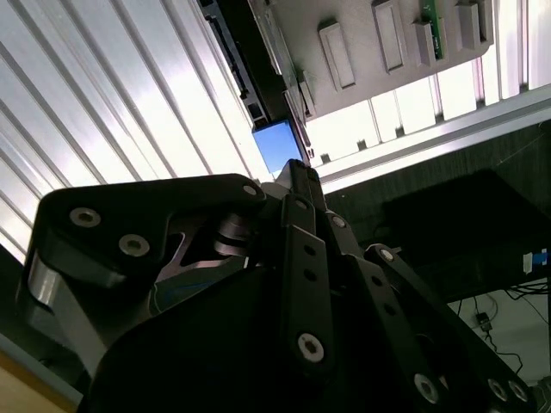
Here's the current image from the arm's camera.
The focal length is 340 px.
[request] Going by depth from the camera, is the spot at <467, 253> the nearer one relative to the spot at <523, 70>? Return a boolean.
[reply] false
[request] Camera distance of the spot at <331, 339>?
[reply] about 2.8 inches
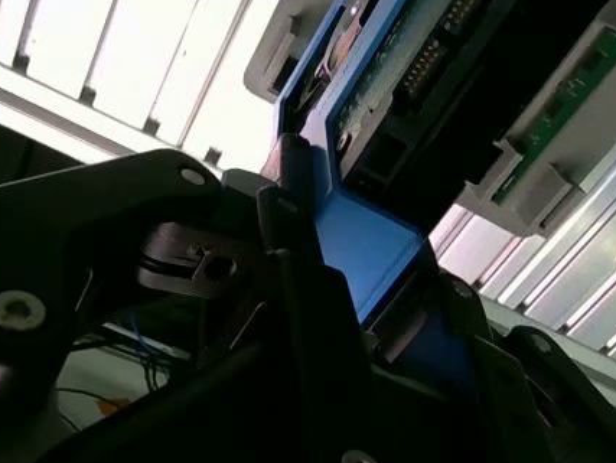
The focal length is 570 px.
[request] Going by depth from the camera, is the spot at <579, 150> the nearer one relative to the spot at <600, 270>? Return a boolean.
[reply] true
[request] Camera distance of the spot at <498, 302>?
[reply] about 15.8 inches
